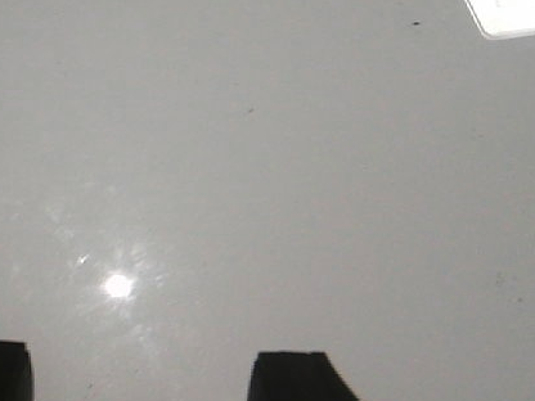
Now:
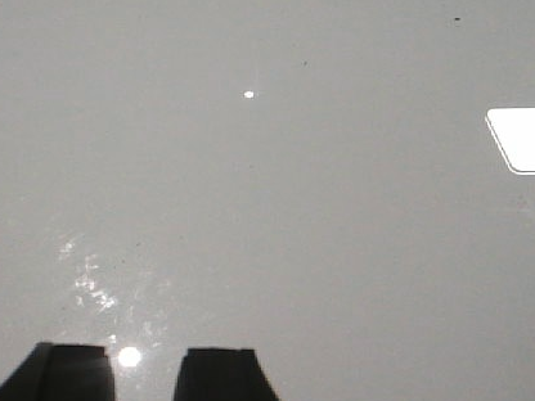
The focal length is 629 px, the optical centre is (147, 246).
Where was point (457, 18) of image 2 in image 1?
[416, 23]
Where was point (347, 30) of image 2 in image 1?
[296, 55]
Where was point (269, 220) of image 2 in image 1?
[227, 340]
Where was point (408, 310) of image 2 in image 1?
out of view
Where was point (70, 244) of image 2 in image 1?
hidden
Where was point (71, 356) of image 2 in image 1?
on the gripper
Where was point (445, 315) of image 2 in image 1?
out of view
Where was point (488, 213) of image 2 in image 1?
[462, 305]
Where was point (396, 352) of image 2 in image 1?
out of view
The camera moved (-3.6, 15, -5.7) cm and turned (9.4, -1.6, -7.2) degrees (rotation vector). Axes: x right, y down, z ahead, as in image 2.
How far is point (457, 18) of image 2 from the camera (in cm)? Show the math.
Same point in image 1: (416, 23)
Lens distortion: small
Corrected for the turn = (416, 23) rotated by (-9.4, 1.6, 7.2) degrees = (445, 166)
Disparity in y = 166 - 18 = 148 px
Pixels from centre = 166 - 246 = -80 px
Depth = (focal length * move down - pixels from centre * move ahead) / disparity = (629 * 15 - (-80) * (-5.7)) / 148 = (9435 - 456) / 148 = 8979 / 148 = 60.7 cm
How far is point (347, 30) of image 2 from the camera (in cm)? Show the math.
Same point in image 1: (296, 55)
Lens distortion: small
Corrected for the turn = (296, 55) rotated by (-9.4, 1.6, 7.2) degrees = (325, 183)
Disparity in y = 183 - 30 = 153 px
Pixels from centre = 183 - 246 = -63 px
Depth = (focal length * move down - pixels from centre * move ahead) / disparity = (629 * 15 - (-63) * (-5.7)) / 153 = (9435 - 359.1) / 153 = 9075.9 / 153 = 59.3 cm
